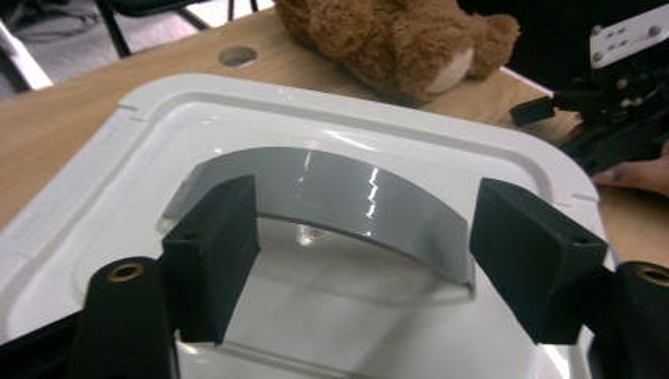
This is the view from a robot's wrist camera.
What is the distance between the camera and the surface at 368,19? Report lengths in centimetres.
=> Roughly 32.2 cm
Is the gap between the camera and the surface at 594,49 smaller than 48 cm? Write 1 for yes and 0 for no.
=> 1
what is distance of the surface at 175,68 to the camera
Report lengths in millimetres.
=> Roughly 426 mm
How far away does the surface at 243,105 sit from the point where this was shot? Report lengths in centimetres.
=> Roughly 19.7 cm
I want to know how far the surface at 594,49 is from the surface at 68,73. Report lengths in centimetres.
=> Roughly 173.8 cm
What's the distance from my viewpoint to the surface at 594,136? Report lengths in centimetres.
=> Roughly 28.2 cm
